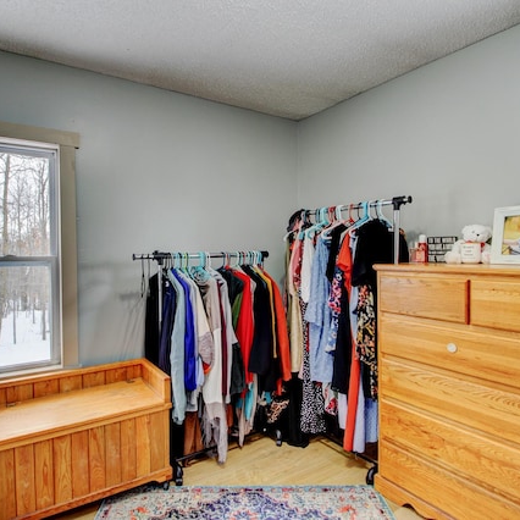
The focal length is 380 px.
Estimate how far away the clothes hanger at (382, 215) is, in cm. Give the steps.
Edge pixels: (383, 199), (386, 226)
Actual size ≈ 16.1 cm
Size in pixels = √((386 - 383)² + (226 - 199)²) = 27 px
Depth = focal length · actual size / size in pixels = 380 · 16.1 / 27 = 226.6 cm
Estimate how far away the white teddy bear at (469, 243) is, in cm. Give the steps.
Edge pixels: (444, 254), (489, 254)
Actual size ≈ 23.4 cm
Size in pixels = 489 - 444 = 45 px
Depth = focal length · actual size / size in pixels = 380 · 23.4 / 45 = 197.6 cm
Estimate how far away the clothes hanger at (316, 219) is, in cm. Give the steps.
Edge pixels: (316, 208), (316, 235)
Actual size ≈ 18.5 cm
Size in pixels = 235 - 208 = 27 px
Depth = focal length · actual size / size in pixels = 380 · 18.5 / 27 = 260.4 cm
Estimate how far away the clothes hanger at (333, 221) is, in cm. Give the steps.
Edge pixels: (330, 206), (329, 233)
Actual size ≈ 17.8 cm
Size in pixels = √((330 - 329)² + (233 - 206)²) = 27 px
Depth = focal length · actual size / size in pixels = 380 · 17.8 / 27 = 250.5 cm
